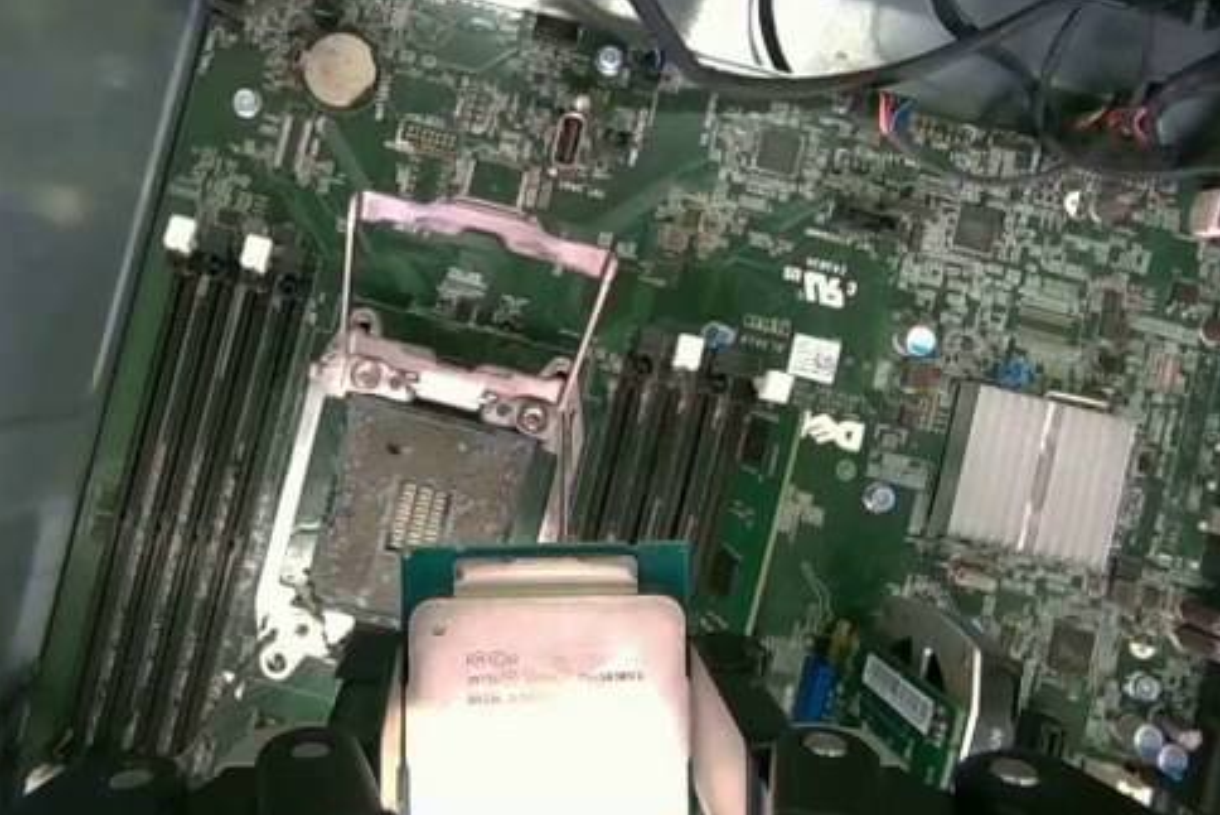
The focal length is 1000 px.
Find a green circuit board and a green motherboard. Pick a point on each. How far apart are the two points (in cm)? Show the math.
Green circuit board: pixel (775, 235), depth ≈ 27.5 cm
Green motherboard: pixel (825, 316), depth ≈ 27.4 cm
Offset in the image plane ≈ 2.6 cm
Depth offset = 27.5 − 27.4 = 0.1 cm
Total distance = √(offset in the image plane² + depth offset²) = √(2.6² + 0.1²) = 2.6 cm
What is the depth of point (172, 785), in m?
0.104
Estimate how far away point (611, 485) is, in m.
0.269
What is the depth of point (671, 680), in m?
0.151
